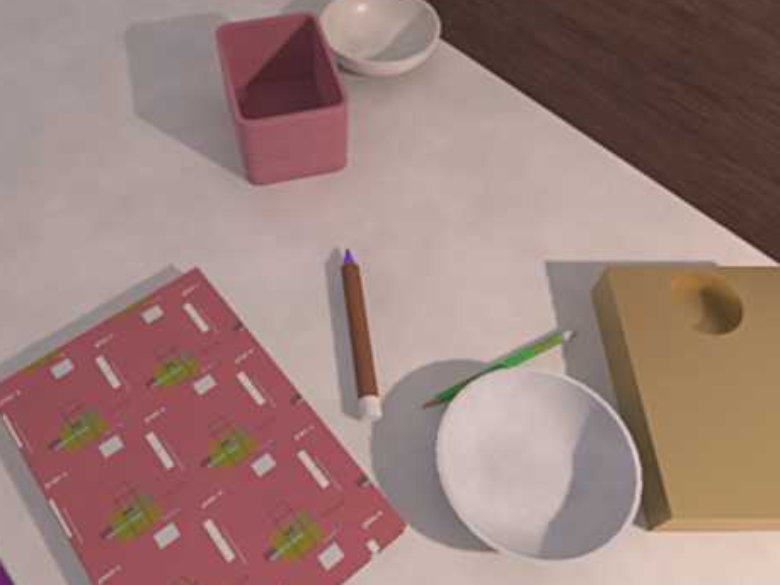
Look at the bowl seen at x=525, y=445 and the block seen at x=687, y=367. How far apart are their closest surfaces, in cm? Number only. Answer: 1.0
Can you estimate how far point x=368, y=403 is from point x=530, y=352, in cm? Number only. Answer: 12.6
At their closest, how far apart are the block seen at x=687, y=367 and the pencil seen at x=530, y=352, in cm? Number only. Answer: 1.9
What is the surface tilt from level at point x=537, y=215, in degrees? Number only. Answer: 0
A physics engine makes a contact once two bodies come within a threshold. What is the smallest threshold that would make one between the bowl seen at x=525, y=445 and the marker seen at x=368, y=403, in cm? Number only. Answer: 4.5
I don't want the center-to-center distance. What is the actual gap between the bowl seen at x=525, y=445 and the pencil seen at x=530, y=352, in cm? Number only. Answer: 1.8
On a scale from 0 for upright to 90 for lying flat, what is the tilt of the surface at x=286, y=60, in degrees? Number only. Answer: 0
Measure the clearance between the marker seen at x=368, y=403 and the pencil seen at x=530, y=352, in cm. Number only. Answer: 2.9
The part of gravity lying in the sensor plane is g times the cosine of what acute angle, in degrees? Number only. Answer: 57
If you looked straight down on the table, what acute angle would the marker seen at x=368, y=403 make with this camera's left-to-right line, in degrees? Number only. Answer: 81
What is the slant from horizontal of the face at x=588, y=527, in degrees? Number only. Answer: 46
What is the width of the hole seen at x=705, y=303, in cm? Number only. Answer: 5.1
